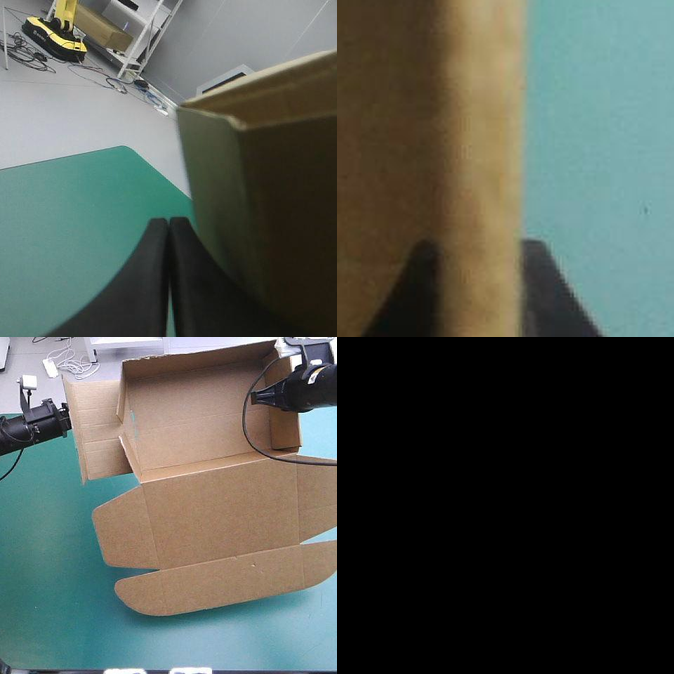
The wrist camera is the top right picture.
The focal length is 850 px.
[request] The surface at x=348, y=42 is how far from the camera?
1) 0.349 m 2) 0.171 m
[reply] 2) 0.171 m
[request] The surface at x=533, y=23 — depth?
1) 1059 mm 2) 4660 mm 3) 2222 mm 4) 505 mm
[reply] 4) 505 mm
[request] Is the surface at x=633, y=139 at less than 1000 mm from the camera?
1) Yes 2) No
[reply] 1) Yes
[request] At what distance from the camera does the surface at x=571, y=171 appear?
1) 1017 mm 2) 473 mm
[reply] 2) 473 mm
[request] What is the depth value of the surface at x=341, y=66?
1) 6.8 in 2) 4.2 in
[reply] 1) 6.8 in
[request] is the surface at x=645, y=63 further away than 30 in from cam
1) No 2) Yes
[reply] 1) No
